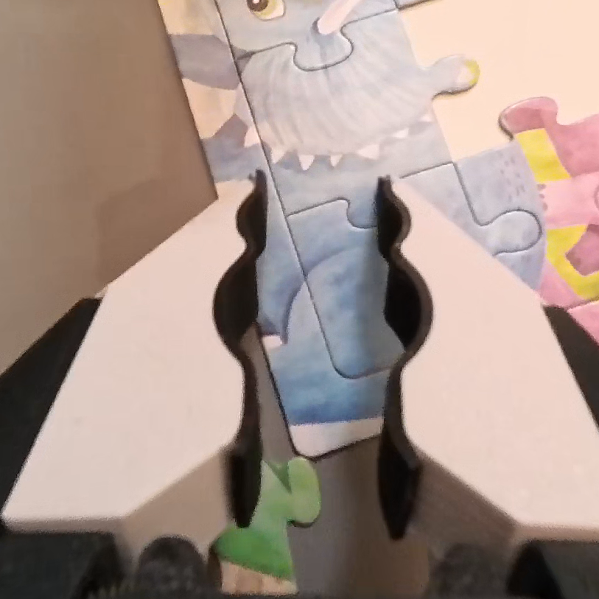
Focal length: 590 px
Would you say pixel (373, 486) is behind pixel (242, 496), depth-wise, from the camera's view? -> Yep.
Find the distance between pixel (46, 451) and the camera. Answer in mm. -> That's 74 mm.
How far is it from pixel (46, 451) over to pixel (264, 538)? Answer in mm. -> Estimated: 93 mm.
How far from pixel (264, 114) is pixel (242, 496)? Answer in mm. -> Best guess: 109 mm.
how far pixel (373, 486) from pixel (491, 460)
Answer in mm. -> Somewhere around 87 mm.
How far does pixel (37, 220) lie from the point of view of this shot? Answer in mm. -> I'd estimate 161 mm.
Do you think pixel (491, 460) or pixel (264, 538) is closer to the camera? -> It's pixel (491, 460).
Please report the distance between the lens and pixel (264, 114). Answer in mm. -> About 158 mm from the camera.
